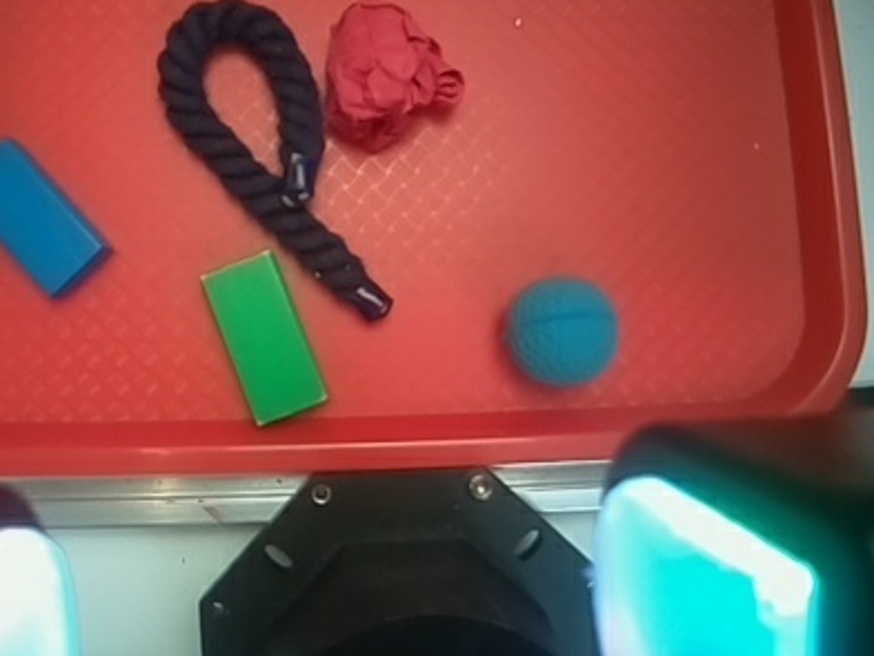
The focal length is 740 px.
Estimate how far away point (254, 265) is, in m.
0.28
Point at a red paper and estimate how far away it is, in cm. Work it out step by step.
Pixel: (388, 74)
Edges: (326, 115), (429, 36)
Apparent span = sqrt((429 - 326)^2 + (115 - 36)^2) = 130 px
Actual span ≈ 5.1 cm
Distance from the camera = focal length * actual span / apparent span = 740 * 5.1 / 130 = 29.0 cm
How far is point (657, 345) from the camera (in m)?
0.29
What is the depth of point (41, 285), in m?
0.28
